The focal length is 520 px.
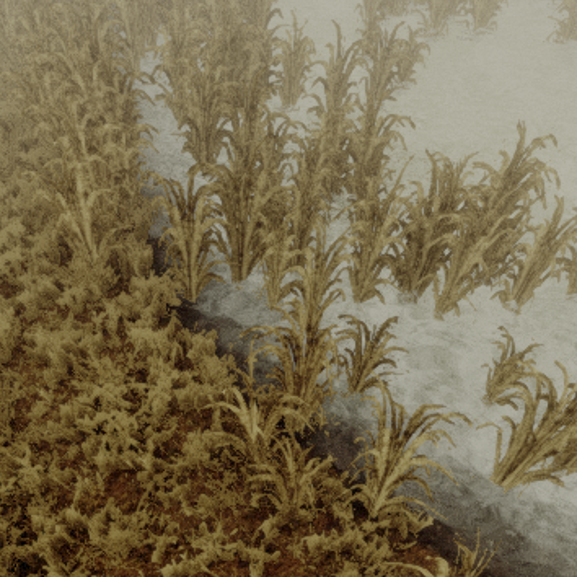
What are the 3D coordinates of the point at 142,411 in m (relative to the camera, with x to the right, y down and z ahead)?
(-1.48, 1.25, 5.00)

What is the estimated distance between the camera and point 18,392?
511cm

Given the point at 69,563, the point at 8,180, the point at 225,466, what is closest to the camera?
the point at 69,563

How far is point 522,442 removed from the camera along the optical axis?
4.67 metres

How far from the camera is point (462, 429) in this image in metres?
5.67

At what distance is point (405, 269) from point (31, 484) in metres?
4.79

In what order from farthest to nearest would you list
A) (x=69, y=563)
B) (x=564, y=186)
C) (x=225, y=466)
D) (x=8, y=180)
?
(x=564, y=186), (x=8, y=180), (x=225, y=466), (x=69, y=563)

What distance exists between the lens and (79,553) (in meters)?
4.38

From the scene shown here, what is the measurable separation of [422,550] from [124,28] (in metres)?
10.3

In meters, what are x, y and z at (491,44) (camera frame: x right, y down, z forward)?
(4.39, -5.25, 13.00)

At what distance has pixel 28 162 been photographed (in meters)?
8.07

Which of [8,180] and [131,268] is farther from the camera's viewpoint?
[8,180]

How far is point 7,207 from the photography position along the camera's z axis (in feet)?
25.0

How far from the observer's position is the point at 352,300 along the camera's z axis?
689 centimetres

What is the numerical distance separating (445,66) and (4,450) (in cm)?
1159

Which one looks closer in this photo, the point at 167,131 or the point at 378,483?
the point at 378,483

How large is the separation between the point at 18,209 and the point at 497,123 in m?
8.66

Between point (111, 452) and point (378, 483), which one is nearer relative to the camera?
point (378, 483)

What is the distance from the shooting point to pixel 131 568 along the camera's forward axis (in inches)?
171

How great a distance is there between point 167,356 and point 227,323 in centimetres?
89

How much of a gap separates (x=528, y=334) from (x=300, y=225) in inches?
124

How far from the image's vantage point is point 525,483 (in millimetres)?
4896

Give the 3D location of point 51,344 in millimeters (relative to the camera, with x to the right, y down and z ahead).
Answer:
(-2665, 642, 5562)
